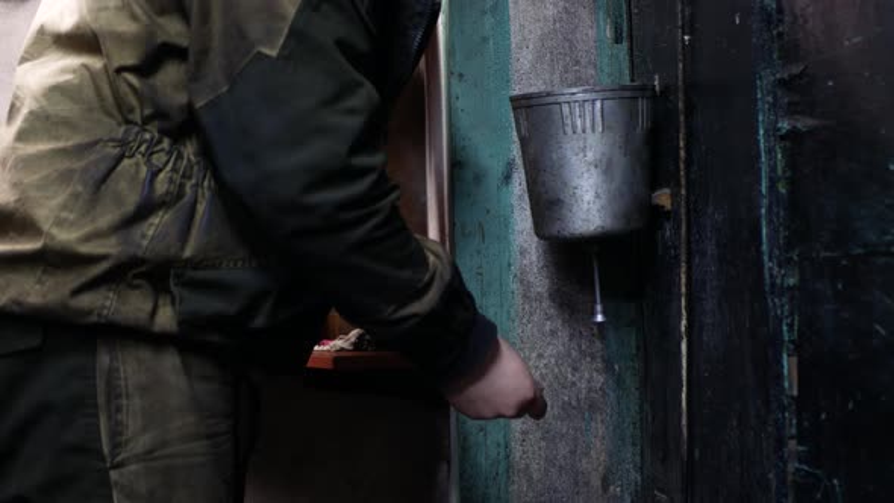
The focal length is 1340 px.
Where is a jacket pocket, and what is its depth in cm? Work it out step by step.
Location: (238, 299)
Edge pixels: (171, 291), (326, 308)
Apparent span = √((326 - 171)² + (308 - 291)²) = 156 px
Actual span ≈ 16.2 cm
Distance = focal length · actual span / apparent span = 1340 · 16.2 / 156 = 139.2 cm
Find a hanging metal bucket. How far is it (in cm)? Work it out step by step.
Location: (587, 159)
Edge pixels: (585, 88), (587, 238)
Apparent span = √((587 - 585)² + (238 - 88)²) = 150 px
Actual span ≈ 20.9 cm
Distance = focal length · actual span / apparent span = 1340 · 20.9 / 150 = 186.7 cm
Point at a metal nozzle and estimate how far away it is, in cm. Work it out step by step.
Location: (597, 296)
Edge pixels: (594, 250), (599, 323)
Apparent span = √((599 - 594)² + (323 - 250)²) = 73 px
Actual span ≈ 10.6 cm
Distance = focal length · actual span / apparent span = 1340 · 10.6 / 73 = 194.6 cm
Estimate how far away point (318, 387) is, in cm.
218.8
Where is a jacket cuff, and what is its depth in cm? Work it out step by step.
Location: (472, 353)
Edge pixels: (446, 388), (493, 321)
Apparent span = √((493 - 446)² + (388 - 321)²) = 82 px
Actual span ≈ 9.0 cm
Distance = focal length · actual span / apparent span = 1340 · 9.0 / 82 = 147.1 cm
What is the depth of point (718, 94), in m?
1.790
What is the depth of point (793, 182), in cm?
165.1
